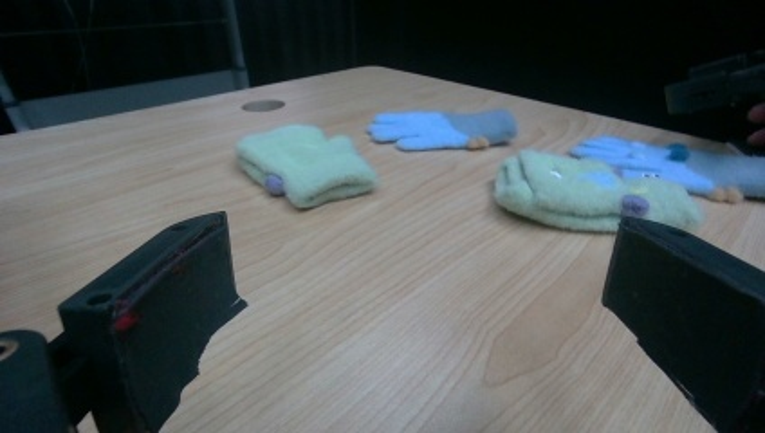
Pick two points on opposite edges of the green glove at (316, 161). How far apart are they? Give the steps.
True size ≈ 7.8 cm
Endpoints: (252, 178), (357, 152)
Size in pixels = √((357 − 252)² + (178 − 152)²) = 108 px
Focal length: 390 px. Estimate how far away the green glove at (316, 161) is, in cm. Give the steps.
Depth = focal length × true size ÷ size in pixels = 390 × 7.8 ÷ 108 = 28.2 cm
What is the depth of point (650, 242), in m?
0.079
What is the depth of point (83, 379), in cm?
5.8
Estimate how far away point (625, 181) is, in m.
0.244
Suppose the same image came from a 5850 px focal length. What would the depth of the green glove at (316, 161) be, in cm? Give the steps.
Depth = focal length × true size ÷ size in pixels = 5850 × 7.8 ÷ 108 = 422.5 cm
